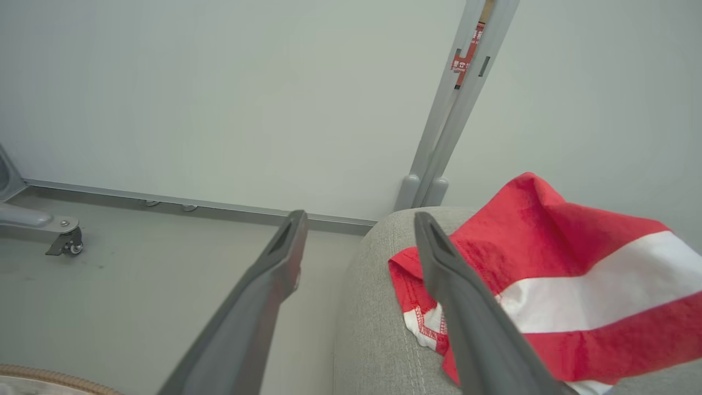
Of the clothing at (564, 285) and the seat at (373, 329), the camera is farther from the seat.
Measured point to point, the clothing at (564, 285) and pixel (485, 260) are 55 millimetres apart.
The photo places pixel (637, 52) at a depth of 456 millimetres.
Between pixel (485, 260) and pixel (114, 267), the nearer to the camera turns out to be pixel (485, 260).
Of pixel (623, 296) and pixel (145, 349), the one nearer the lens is pixel (623, 296).
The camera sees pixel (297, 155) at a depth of 590 millimetres.
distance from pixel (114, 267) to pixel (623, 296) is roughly 807 millimetres
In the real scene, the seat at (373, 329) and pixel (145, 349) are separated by 460 millimetres, point to point.
